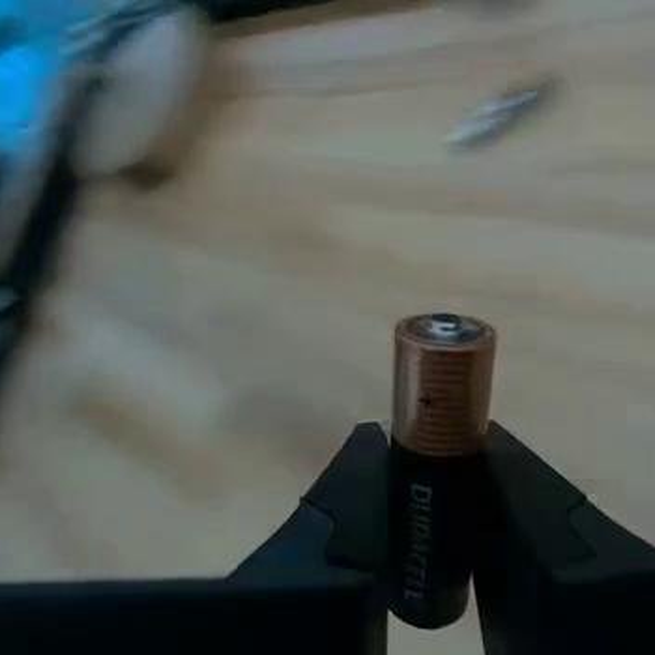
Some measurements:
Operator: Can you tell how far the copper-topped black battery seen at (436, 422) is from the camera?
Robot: 8.2 centimeters
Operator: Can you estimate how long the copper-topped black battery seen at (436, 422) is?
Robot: 4.4 centimeters
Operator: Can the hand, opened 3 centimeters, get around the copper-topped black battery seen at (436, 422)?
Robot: yes
